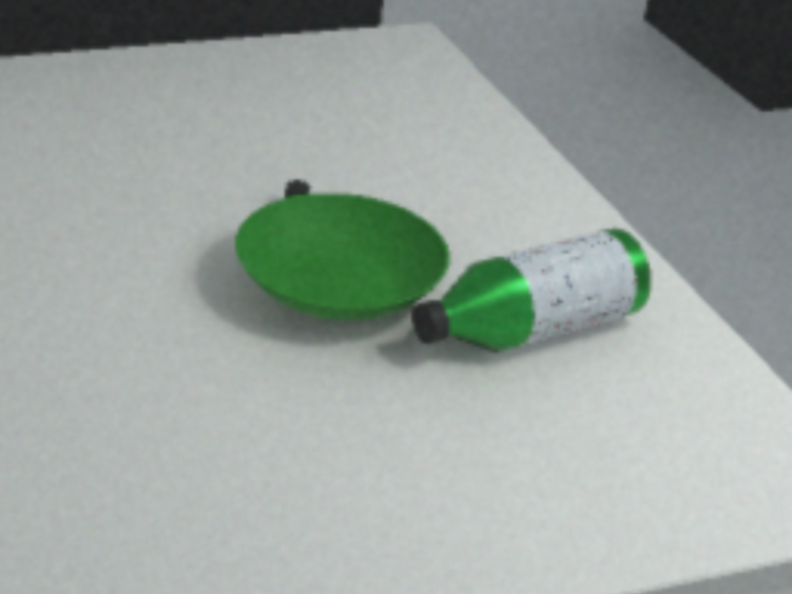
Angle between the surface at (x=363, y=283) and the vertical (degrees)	90
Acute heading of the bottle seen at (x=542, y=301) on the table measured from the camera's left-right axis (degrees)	31
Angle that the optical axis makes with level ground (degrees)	34
